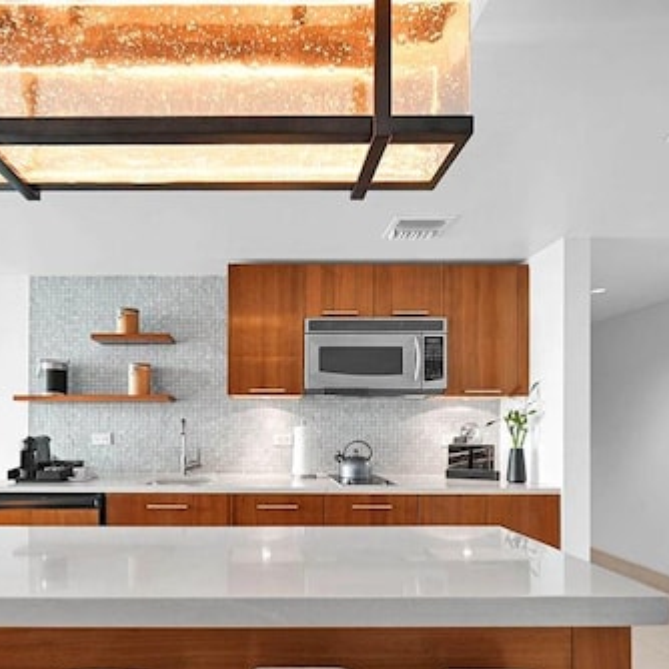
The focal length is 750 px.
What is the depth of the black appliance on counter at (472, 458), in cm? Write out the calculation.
Endpoints: (445, 473), (498, 473)
Physical size ≈ 34.4 cm
Size in pixels = 498 − 445 = 53 px
Distance from the camera = focal length × physical size ÷ size in pixels = 750 × 34.4 ÷ 53 = 486.8 cm
